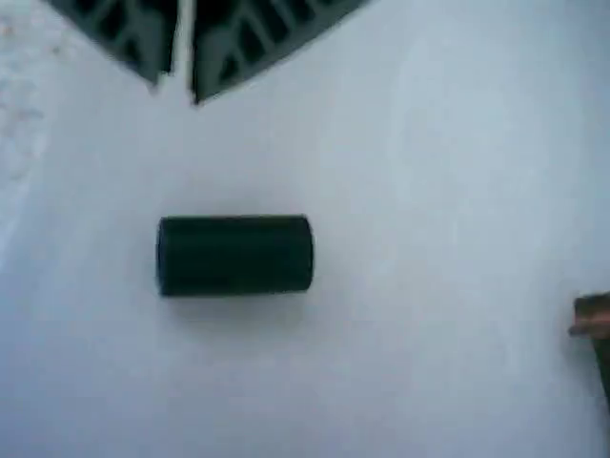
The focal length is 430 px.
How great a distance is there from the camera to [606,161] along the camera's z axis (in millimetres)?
207

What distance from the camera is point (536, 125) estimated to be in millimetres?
207

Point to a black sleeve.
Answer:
(235, 254)

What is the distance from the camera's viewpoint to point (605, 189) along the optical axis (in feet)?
0.68
